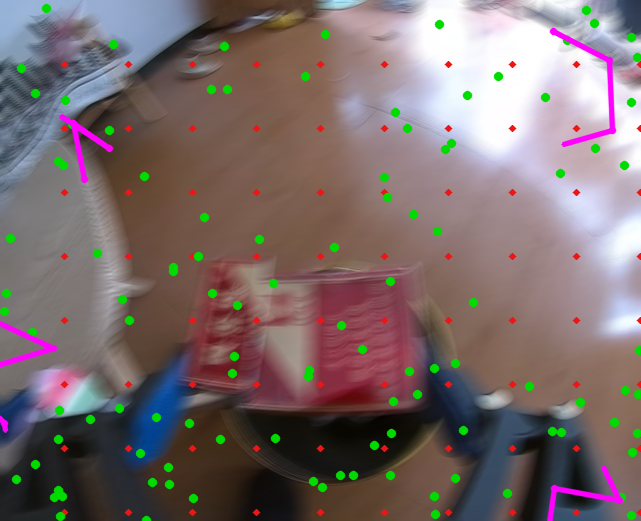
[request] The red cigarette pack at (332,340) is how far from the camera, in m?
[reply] approximately 0.098 m
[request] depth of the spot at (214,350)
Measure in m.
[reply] approximately 0.096 m
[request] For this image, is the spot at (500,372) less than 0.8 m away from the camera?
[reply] yes
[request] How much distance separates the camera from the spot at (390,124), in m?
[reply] approximately 0.744 m
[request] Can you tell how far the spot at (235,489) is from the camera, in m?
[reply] approximately 0.428 m
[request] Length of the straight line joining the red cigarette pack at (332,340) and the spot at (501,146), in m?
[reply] approximately 0.851 m
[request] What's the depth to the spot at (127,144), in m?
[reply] approximately 0.986 m
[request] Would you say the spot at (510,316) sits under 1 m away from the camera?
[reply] yes
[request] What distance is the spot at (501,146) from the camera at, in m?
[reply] approximately 0.662 m
